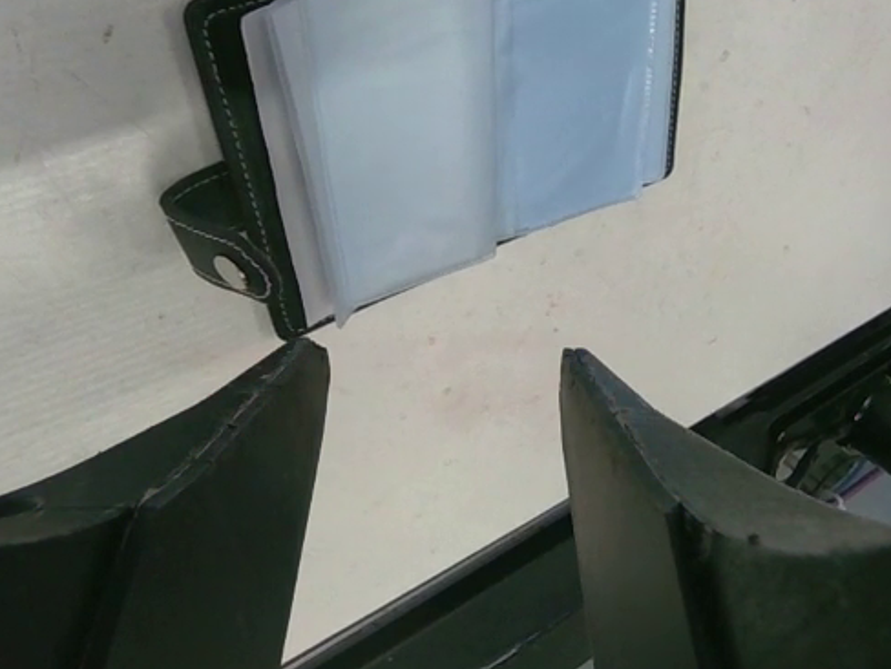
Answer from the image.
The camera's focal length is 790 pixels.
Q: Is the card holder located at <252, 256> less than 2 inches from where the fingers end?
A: no
